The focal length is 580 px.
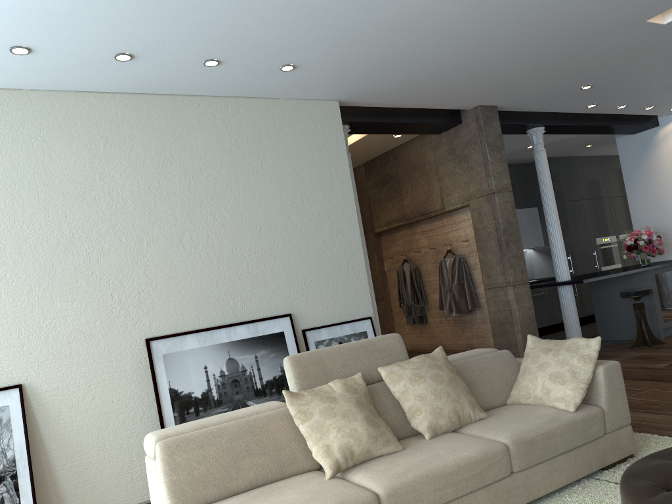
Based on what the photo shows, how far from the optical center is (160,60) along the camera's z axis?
13.0ft

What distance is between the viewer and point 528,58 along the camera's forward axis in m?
5.09

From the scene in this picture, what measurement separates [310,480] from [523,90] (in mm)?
4726

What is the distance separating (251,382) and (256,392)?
0.09m

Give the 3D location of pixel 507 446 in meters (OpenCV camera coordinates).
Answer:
(0.87, 0.98, 2.93)

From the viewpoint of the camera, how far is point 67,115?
4195mm

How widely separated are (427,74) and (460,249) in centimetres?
248

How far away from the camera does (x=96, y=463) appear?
13.0 ft

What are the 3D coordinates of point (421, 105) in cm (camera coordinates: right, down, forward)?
(88, -150, 598)

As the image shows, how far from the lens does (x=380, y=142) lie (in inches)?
284

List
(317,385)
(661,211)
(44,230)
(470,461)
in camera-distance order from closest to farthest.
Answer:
(470,461)
(317,385)
(44,230)
(661,211)

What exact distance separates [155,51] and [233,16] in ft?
2.13

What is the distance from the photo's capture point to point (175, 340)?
4.32 metres

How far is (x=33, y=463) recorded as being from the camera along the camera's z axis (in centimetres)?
379

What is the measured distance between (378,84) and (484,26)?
115cm

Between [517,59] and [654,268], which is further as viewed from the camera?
[654,268]

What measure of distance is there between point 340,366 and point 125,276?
1.88m

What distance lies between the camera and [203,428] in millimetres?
2926

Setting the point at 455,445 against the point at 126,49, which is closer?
the point at 455,445

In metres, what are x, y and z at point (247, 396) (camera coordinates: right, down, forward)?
(-0.68, 1.10, 4.44)

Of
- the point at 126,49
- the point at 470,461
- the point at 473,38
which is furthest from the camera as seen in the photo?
the point at 473,38

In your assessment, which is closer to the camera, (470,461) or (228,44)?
(470,461)

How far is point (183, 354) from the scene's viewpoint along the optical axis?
4317 millimetres
